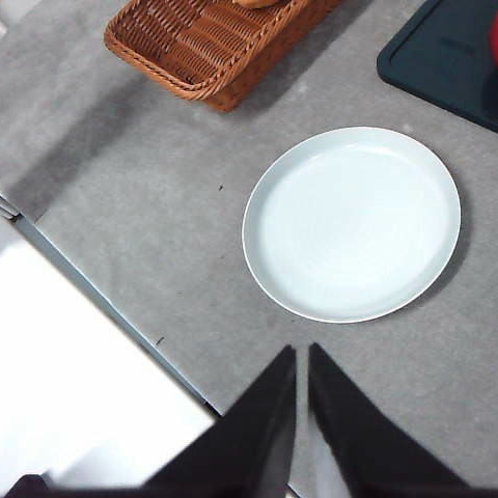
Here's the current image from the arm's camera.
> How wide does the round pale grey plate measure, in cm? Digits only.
18.6
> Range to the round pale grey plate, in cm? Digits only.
40.8
